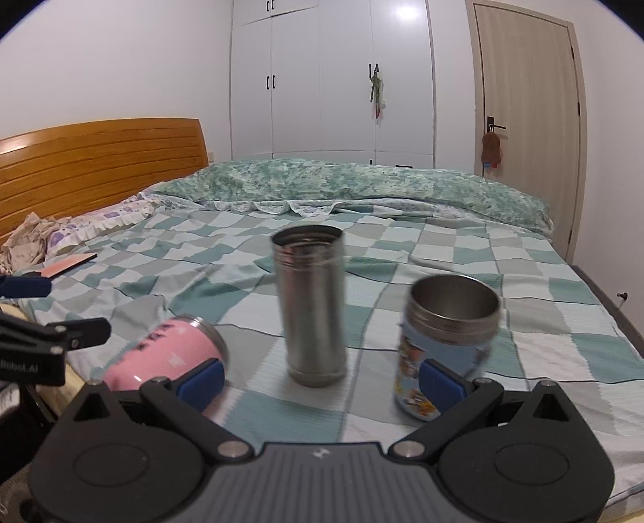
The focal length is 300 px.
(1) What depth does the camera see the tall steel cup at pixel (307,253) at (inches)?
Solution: 9.1
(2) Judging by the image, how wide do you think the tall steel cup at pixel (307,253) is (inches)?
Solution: 2.2
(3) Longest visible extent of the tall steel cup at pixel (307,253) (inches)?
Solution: 6.1
